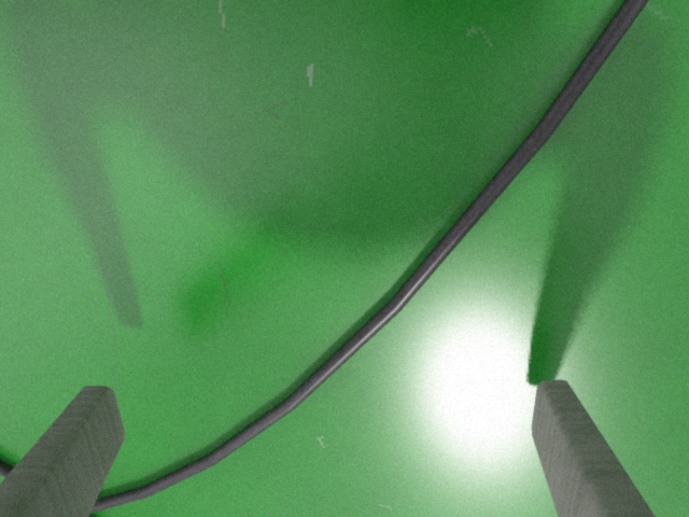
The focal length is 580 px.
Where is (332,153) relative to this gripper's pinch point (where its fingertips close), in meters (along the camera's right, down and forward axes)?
(0.002, -0.049, -0.008)

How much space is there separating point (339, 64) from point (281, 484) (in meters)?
0.101

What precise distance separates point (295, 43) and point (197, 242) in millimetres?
45

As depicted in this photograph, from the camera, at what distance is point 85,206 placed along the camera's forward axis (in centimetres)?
12.0

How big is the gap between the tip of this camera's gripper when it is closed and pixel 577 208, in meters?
0.061

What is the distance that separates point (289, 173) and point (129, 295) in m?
0.047

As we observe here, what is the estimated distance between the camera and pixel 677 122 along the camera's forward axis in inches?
3.72

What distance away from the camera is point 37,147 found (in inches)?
4.58

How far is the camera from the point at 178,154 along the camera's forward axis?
11.2 cm

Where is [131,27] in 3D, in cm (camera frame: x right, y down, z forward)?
(-3.7, -4.1, 10.3)

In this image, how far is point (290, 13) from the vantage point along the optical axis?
9.8 centimetres

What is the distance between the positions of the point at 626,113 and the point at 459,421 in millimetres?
71

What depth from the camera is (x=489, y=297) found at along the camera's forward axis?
113 millimetres

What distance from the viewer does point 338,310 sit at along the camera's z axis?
0.121m

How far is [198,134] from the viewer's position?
109mm

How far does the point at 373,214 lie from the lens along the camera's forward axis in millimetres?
110

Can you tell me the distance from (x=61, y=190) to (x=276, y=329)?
0.171 ft

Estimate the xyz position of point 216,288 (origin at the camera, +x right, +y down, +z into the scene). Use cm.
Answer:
(-2.7, 0.6, 12.3)

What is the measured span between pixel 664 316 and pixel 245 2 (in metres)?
0.095

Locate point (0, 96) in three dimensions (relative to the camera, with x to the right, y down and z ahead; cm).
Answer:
(-6.6, -3.1, 11.3)
